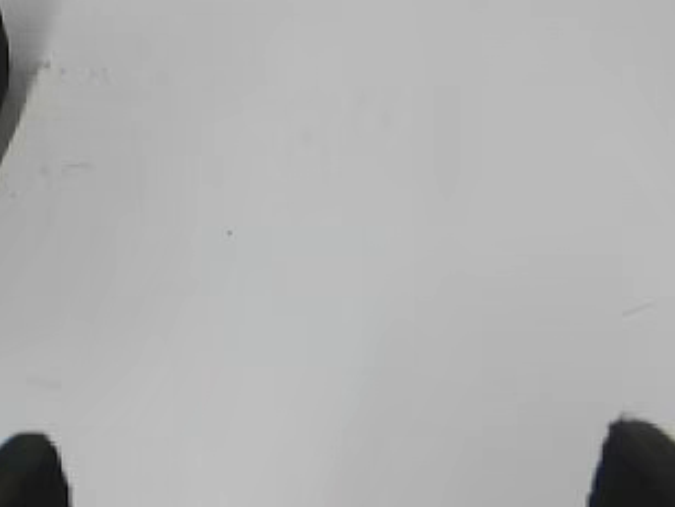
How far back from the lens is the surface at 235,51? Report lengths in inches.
17.3 inches

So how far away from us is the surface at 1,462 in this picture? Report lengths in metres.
0.108 metres

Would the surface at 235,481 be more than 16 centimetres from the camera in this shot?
yes

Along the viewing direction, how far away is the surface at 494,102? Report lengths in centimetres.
41.9 centimetres

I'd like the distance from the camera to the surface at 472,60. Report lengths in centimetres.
43.5 centimetres

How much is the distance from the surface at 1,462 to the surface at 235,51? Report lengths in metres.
0.347 metres

